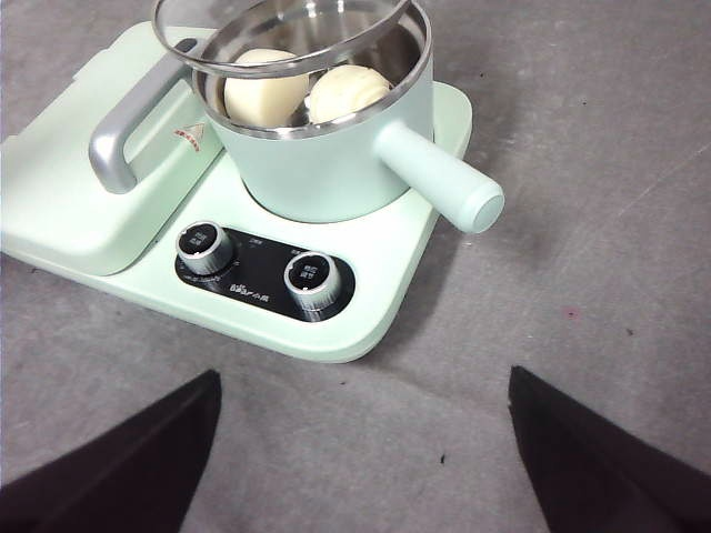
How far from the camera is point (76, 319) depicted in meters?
0.41

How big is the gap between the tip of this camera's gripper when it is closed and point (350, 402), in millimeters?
219

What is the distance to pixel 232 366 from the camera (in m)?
0.36

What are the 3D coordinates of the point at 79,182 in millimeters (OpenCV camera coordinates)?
(-206, -60, 364)

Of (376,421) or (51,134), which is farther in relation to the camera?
(51,134)

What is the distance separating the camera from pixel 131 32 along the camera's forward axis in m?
0.48

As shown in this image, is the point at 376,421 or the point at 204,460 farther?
the point at 376,421

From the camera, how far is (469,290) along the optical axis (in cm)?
36.7

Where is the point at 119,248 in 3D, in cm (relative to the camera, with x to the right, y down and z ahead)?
(-16.7, -1.1, 34.3)

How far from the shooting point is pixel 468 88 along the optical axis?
1.608ft

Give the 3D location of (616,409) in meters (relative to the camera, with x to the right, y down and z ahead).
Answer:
(0.153, 0.088, 0.306)

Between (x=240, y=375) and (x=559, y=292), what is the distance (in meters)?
0.23

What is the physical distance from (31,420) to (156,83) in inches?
10.12

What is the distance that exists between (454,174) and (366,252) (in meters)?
0.09

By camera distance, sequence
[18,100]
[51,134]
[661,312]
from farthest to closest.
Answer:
1. [18,100]
2. [51,134]
3. [661,312]

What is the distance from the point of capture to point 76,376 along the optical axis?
1.230 feet

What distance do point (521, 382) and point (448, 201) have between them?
167mm

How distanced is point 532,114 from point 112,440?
44.9cm

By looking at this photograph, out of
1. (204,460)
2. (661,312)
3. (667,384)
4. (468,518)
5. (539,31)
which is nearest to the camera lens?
(204,460)

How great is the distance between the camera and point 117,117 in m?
0.34

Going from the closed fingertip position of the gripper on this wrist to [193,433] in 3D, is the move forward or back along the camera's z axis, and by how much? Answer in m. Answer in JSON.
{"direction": "back", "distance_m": 0.017}

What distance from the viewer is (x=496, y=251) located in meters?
0.38

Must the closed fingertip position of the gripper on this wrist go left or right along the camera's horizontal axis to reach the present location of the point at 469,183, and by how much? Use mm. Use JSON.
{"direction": "right", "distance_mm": 54}

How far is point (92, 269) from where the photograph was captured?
1.139ft

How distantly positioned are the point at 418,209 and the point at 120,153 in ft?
0.67

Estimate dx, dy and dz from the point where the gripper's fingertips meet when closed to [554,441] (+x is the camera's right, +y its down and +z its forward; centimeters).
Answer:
(3.6, 0.4, -2.6)

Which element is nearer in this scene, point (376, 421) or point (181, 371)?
point (376, 421)
